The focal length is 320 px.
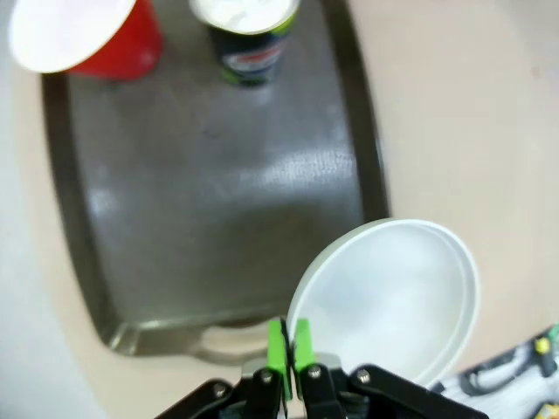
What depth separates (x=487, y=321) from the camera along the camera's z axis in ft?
1.154

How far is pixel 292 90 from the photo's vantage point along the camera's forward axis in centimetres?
25.9

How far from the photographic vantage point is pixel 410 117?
28.4 cm

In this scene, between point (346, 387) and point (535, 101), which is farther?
point (535, 101)

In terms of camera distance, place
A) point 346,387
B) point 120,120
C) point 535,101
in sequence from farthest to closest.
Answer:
point 535,101 > point 120,120 > point 346,387

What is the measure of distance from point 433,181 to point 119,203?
0.998 feet

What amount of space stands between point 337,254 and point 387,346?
7.8cm

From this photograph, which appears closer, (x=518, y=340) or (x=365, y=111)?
(x=365, y=111)

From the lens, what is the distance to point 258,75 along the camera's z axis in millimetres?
228

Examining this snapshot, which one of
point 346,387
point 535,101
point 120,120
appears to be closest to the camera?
point 346,387

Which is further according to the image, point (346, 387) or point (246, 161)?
point (246, 161)

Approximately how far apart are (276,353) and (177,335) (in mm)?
202

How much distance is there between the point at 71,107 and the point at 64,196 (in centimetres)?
8.1

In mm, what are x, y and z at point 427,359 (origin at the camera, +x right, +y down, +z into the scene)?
(97, 90, 169)

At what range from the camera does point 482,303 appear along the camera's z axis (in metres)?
0.343

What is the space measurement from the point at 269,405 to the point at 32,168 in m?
0.292

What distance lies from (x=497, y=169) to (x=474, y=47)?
15.1 centimetres

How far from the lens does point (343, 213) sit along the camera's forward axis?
285 mm

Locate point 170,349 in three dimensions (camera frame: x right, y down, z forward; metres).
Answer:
(-0.100, 0.131, 0.282)

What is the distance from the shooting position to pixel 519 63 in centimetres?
30.0

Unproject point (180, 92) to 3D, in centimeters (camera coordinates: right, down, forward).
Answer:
(-7.7, -10.4, 24.5)

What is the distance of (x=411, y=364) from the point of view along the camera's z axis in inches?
6.66

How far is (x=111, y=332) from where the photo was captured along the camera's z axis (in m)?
0.269
